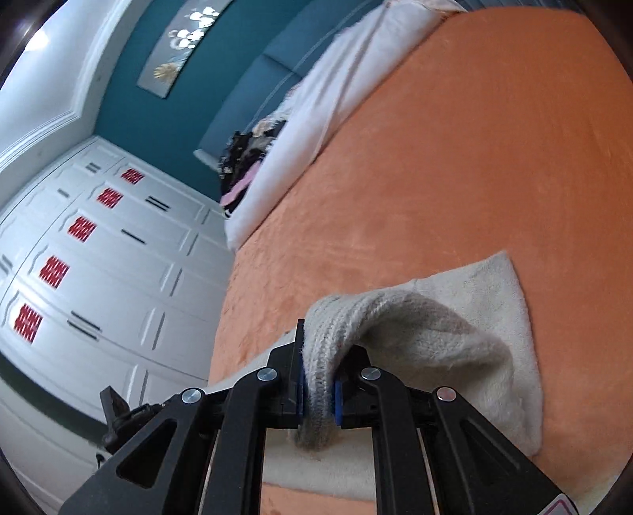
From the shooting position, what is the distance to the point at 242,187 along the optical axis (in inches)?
42.45

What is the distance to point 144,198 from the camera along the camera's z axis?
5.573 feet

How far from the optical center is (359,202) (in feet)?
1.526

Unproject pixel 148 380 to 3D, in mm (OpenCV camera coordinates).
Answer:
(-939, 641, 1013)

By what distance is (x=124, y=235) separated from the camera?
1397 millimetres

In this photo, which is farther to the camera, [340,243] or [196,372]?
[196,372]

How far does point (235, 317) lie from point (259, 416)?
2.510 ft

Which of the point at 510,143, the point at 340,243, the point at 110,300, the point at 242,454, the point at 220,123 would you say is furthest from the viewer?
the point at 220,123

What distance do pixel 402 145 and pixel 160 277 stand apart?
5.397ft

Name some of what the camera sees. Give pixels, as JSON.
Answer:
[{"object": "sweater", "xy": [486, 300]}]

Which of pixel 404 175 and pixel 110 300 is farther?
pixel 110 300

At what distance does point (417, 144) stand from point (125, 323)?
1.619m

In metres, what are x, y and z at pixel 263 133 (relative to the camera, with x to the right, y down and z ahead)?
(-0.293, -0.711, 1.172)

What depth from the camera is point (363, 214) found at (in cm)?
43.3

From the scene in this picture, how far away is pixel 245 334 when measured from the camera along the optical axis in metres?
0.628

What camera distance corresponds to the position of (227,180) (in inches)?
51.79

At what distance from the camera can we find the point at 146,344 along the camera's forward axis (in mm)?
1127

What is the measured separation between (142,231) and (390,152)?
72.59 inches
